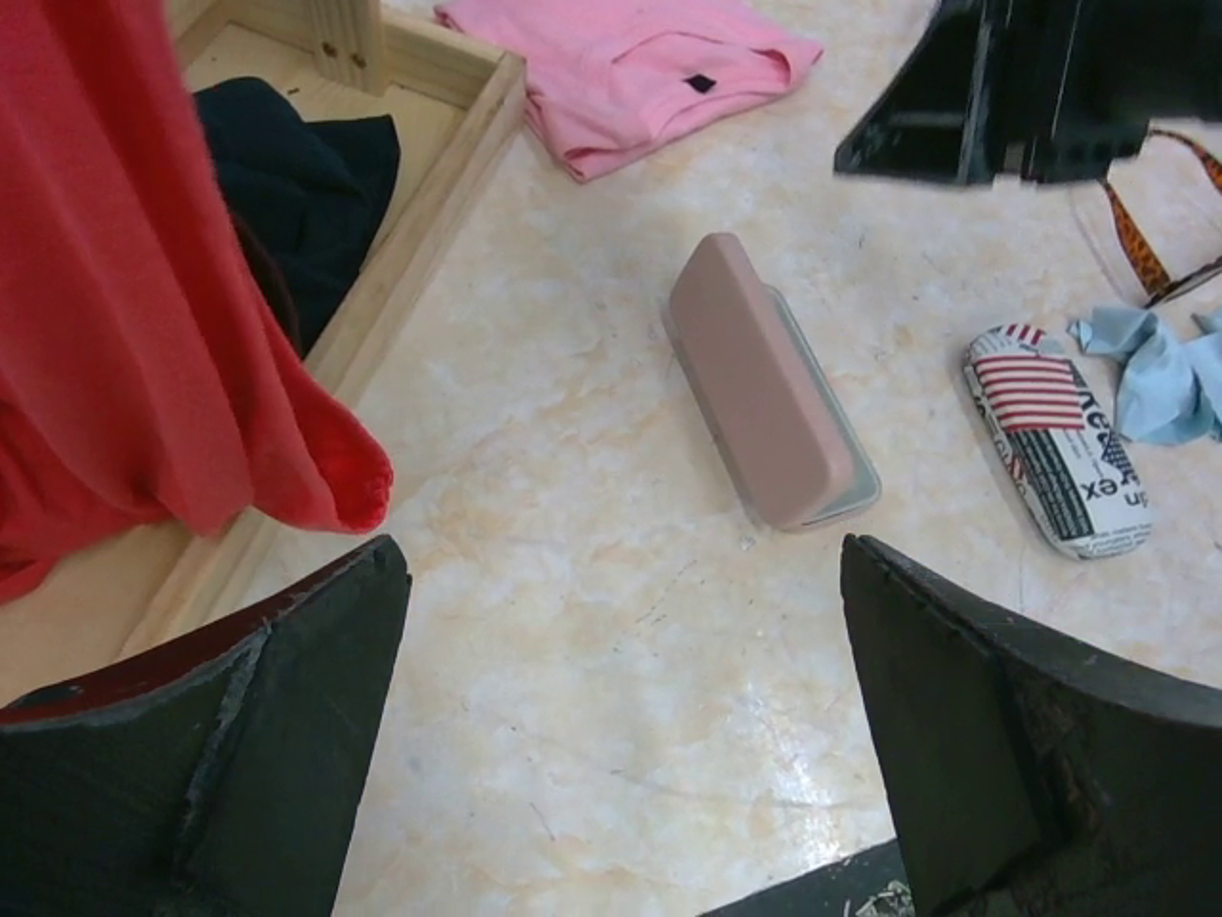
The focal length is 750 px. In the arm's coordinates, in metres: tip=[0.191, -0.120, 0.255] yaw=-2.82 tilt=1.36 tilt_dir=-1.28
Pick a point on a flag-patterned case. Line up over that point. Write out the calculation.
Flag-patterned case: at (1062, 453)
Going straight down, the gripper lands at: (554, 728)
Offset right in the image ≈ 0.294 m
Offset up in the image ≈ 0.158 m
Image right, in the arm's axes = (cos(yaw), sin(yaw)) = (cos(-2.82), sin(-2.82)) = (-0.949, -0.316)
Image up, in the arm's axes = (-sin(yaw), cos(yaw)) = (0.316, -0.949)
Move = offset right × image right + offset up × image up = 0.294 × (-0.949, -0.316) + 0.158 × (0.316, -0.949) = (-0.229, -0.243) m
Target = tip + move = (0.191, -0.120) + (-0.229, -0.243) = (-0.038, -0.363) m
Distance to move = √((-0.229)² + (-0.243)²) = 0.334 m
Lined up to begin with (within 0.02 m)? 0.334 ≥ 0.02, so no
